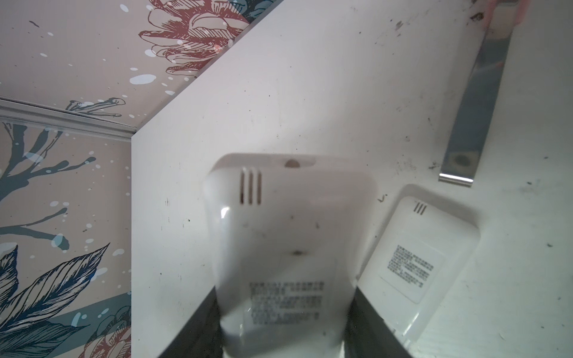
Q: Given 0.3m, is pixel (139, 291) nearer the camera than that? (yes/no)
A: No
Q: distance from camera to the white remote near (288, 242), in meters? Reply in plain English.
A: In camera coordinates, the white remote near (288, 242) has a depth of 0.060m.
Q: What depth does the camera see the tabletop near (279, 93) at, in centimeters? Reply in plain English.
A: In this image, the depth of the tabletop near (279, 93) is roughly 26.8cm.
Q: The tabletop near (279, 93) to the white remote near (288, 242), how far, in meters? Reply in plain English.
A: The 3D distance between the tabletop near (279, 93) and the white remote near (288, 242) comes to 0.240m.
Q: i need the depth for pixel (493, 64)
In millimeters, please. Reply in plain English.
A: From where the picture was taken, pixel (493, 64) is about 132mm away.
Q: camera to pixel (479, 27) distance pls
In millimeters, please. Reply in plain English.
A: In this image, the depth of pixel (479, 27) is roughly 152mm.
